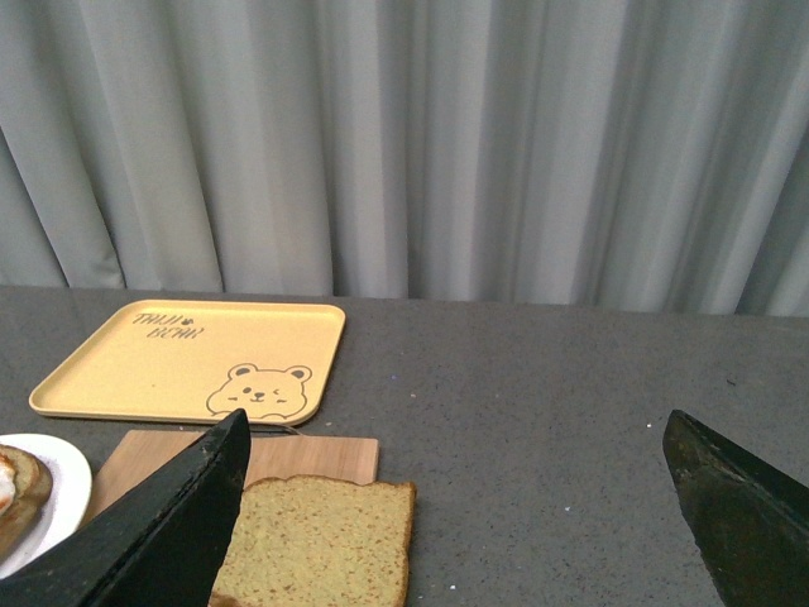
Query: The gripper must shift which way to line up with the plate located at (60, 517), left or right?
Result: left
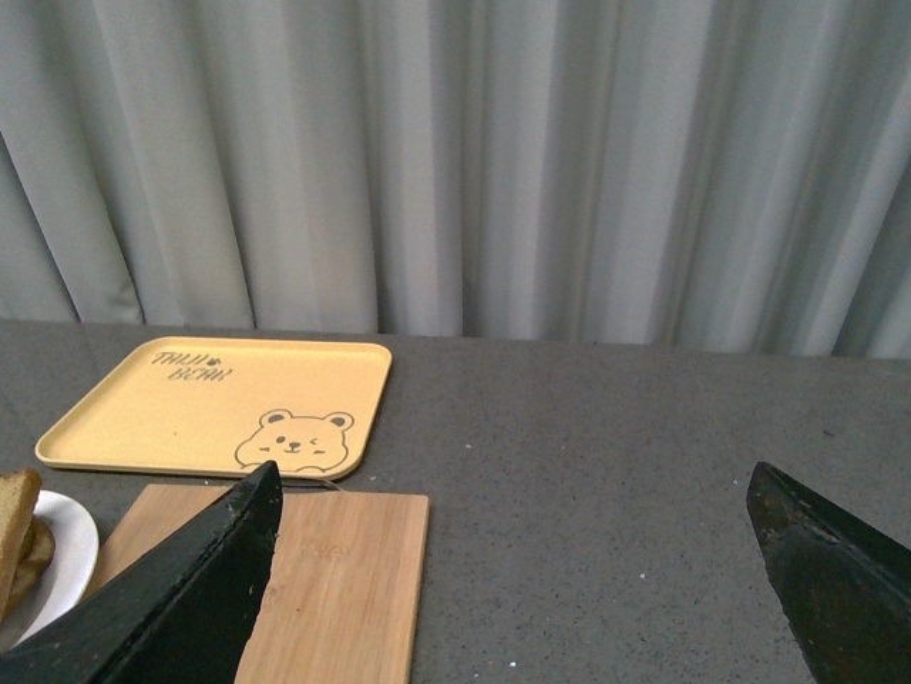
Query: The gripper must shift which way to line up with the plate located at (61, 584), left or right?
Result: left
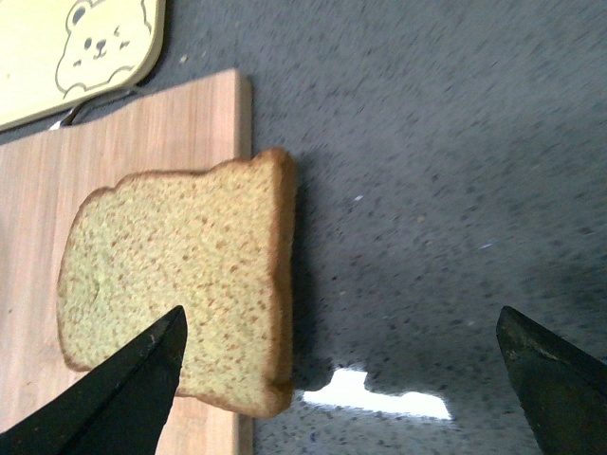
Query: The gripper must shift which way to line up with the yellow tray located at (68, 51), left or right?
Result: left
